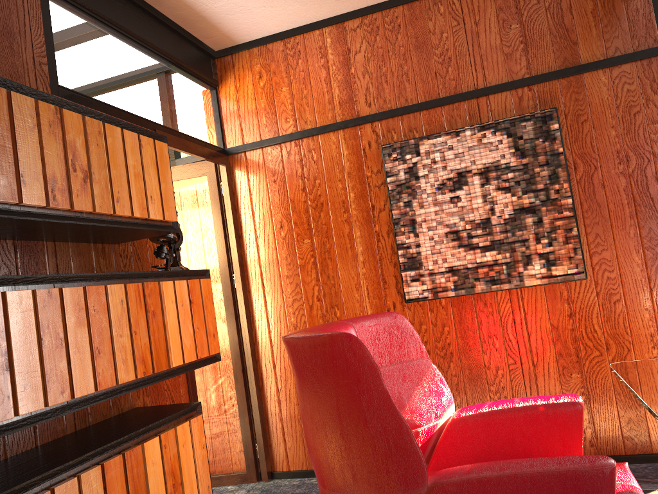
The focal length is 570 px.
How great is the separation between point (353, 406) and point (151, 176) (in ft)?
4.18

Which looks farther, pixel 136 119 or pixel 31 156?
pixel 136 119

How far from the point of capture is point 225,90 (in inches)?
137

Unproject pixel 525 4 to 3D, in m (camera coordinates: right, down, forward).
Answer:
(1.02, -1.26, 2.96)

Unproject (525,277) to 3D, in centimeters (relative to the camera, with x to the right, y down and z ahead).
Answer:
(99, 15, 287)

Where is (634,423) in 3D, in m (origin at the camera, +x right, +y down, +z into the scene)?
(1.48, 0.86, 2.77)

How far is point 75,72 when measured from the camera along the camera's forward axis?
7.58 feet

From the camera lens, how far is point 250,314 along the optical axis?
339cm

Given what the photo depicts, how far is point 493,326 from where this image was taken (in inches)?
117

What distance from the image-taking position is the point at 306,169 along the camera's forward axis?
3.31 meters

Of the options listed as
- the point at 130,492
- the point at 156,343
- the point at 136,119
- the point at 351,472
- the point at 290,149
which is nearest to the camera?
the point at 351,472

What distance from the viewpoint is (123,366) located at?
5.87ft

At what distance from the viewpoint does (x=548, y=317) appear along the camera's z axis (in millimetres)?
2893

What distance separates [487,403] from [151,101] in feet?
6.93

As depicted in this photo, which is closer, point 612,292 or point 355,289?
point 612,292

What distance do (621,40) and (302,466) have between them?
282cm

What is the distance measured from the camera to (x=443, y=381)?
5.63 ft

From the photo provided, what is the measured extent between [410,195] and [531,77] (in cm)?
86

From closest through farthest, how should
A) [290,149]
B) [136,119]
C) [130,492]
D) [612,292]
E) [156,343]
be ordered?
[130,492]
[156,343]
[136,119]
[612,292]
[290,149]

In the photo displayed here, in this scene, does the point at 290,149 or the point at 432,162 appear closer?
the point at 432,162

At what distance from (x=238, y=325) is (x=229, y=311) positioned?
106 millimetres

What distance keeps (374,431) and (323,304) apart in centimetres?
206

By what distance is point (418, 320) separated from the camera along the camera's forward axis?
309 centimetres
